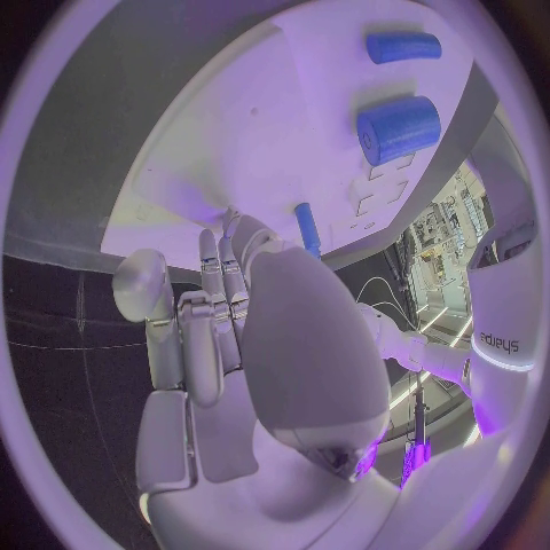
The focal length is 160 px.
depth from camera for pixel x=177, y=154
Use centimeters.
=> 7.4
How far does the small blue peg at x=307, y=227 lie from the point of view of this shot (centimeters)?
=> 14.2
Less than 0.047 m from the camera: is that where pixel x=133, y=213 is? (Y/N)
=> N
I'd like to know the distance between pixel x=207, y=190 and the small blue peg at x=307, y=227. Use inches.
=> 3.6
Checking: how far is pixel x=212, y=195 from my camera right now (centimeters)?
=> 11.5
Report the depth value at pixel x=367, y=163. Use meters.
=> 0.117
